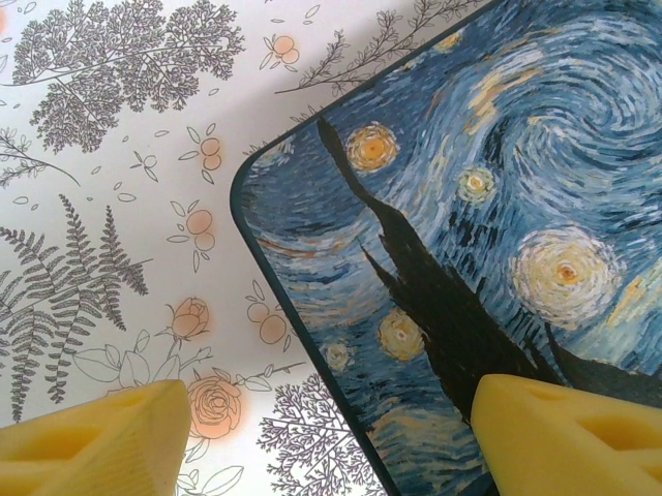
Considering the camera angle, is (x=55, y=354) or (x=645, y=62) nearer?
(x=645, y=62)

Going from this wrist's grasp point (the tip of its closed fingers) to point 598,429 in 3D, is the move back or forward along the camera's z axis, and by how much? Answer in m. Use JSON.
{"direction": "back", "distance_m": 0.023}

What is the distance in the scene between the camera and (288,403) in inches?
6.68

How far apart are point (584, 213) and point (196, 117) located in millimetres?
173

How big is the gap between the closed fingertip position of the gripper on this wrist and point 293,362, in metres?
0.082

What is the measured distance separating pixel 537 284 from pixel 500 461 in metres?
0.041

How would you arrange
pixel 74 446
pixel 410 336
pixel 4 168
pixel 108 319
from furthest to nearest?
pixel 4 168 > pixel 108 319 > pixel 410 336 > pixel 74 446

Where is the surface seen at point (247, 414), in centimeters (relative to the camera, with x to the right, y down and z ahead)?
(-3.7, 7.1, 17.2)

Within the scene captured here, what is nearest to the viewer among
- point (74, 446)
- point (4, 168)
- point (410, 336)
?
point (74, 446)

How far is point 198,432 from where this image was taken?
0.569ft

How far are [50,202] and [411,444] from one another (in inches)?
8.22

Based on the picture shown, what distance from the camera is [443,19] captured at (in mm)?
186

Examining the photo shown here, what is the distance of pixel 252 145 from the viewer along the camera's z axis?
19.0 cm

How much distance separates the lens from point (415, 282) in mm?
96

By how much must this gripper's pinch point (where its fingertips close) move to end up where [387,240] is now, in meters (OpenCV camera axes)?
(0.011, -0.036, 0.005)

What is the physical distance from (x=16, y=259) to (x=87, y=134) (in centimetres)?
7.2

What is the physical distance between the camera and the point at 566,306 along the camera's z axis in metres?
0.090

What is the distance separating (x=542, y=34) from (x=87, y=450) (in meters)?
0.134

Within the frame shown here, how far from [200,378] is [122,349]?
4.1cm

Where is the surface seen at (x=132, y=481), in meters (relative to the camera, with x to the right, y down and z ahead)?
(-0.035, 0.041, 0.070)

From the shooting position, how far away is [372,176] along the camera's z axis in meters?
0.102

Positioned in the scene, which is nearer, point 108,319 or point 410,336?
point 410,336

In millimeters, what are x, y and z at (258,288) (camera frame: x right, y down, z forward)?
(-34, 18, 179)

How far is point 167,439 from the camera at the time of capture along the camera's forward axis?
0.272 ft

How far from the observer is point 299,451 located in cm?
16.6

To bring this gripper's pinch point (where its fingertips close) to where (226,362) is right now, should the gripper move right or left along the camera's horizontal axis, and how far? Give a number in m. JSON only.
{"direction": "left", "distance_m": 0.049}

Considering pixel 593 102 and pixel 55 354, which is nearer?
pixel 593 102
